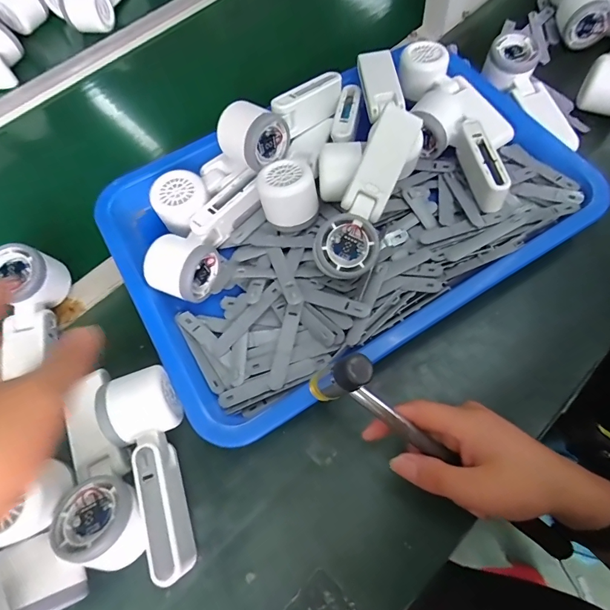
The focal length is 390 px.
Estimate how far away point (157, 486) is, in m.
0.300
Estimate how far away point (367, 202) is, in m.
0.348
